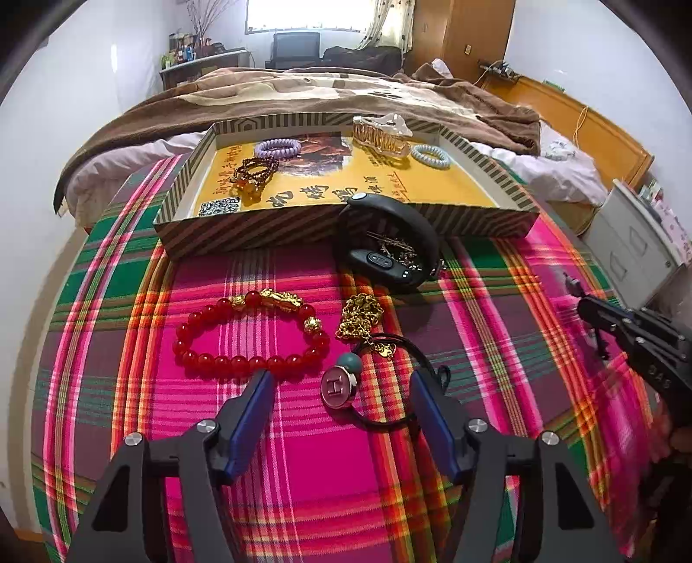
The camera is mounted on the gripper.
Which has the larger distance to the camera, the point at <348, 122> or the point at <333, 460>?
The point at <348, 122>.
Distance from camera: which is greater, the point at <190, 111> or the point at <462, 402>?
The point at <190, 111>.
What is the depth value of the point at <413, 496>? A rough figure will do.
96 millimetres.
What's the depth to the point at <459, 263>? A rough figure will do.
187 millimetres.
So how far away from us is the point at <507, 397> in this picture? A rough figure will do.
127 millimetres.
